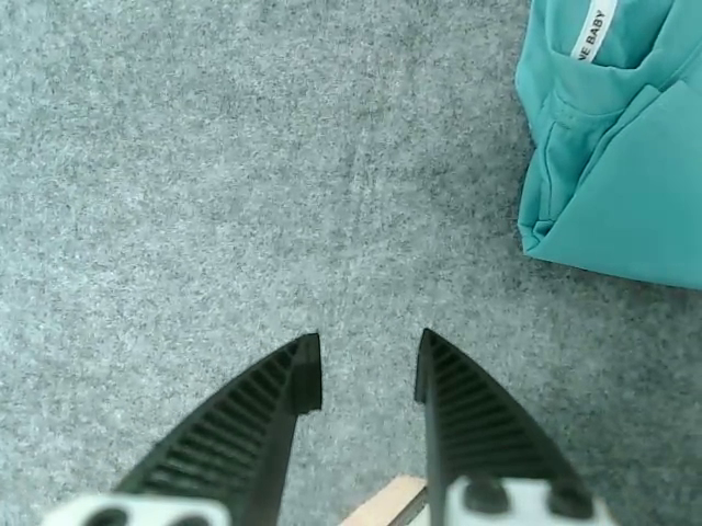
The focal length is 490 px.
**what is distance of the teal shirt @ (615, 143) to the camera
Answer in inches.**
7.9 inches

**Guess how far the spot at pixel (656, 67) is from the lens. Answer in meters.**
0.194 meters

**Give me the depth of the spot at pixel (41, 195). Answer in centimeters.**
26.5 centimeters

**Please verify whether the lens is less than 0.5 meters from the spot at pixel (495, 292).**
Yes

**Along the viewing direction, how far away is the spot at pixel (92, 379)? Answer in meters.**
0.267 meters

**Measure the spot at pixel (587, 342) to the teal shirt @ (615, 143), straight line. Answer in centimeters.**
9.2 centimeters

